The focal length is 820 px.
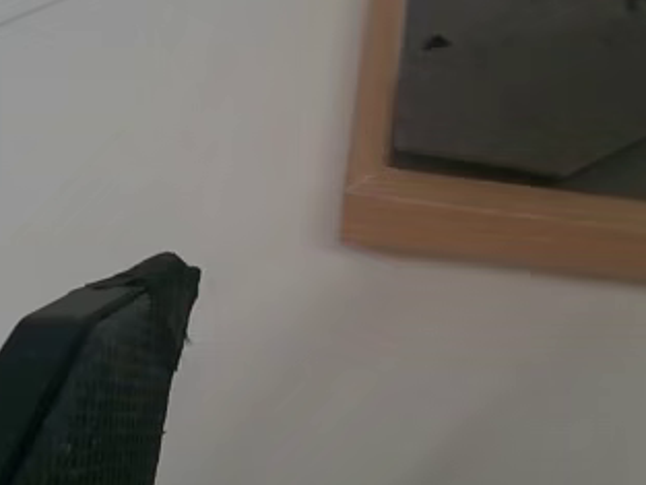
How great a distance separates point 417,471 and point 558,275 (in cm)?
6.7

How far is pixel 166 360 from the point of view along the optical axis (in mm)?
96

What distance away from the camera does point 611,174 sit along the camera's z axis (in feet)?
0.634

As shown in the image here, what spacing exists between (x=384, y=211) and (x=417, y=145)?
1.8 cm

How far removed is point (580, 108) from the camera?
0.205m

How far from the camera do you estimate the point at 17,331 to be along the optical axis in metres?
0.078

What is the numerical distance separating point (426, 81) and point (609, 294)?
0.073 metres

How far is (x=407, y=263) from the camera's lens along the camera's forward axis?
0.210 m

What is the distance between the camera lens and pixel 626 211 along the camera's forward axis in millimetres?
187

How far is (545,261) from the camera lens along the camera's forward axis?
0.665 feet

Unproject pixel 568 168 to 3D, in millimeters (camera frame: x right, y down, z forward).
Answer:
(60, -18, 194)

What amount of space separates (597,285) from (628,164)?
0.033m

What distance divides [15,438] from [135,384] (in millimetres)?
22

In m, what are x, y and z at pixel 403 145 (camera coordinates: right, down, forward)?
(0.020, -0.024, 0.198)

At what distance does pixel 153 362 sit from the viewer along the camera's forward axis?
0.091 m

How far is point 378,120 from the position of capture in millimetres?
203

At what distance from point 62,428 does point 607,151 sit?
0.162 metres

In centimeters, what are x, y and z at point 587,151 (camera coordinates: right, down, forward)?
(6.6, -2.3, 19.7)
